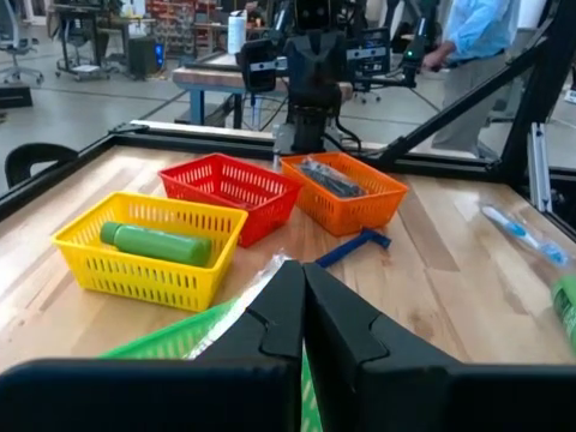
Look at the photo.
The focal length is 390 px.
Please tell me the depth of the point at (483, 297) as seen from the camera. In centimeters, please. 40.8 cm.
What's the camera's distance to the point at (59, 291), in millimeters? 350 mm.
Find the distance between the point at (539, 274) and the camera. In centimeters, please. 45.8 cm.
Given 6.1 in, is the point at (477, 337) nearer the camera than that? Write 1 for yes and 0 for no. 0
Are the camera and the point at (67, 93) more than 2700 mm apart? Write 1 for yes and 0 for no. 1
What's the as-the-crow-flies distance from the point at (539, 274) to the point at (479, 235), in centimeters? 8.9 cm.
